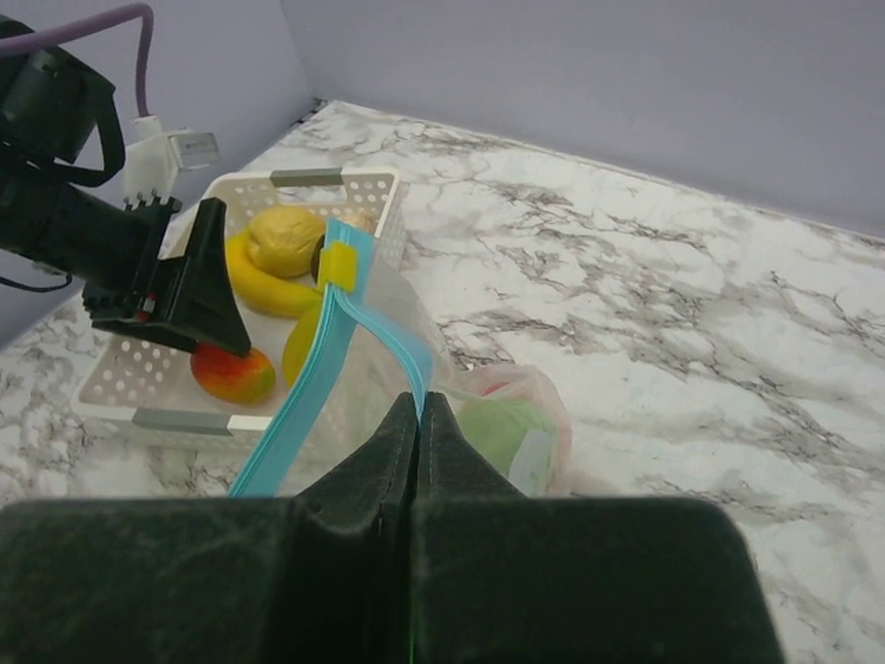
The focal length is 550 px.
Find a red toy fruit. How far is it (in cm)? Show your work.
Location: (235, 379)
Endpoints: (193, 372), (276, 378)
Size in the image = sqrt((276 - 193)**2 + (378 - 372)**2) = 83 px
Real size ~ 6.9 cm
Depth = focal length * real size / size in the image = 550 * 6.9 / 83 = 45.7 cm
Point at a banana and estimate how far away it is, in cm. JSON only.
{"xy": [271, 296], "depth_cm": 52.7}
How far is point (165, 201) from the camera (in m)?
0.387
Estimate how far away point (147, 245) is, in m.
0.373
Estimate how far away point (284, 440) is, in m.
0.170
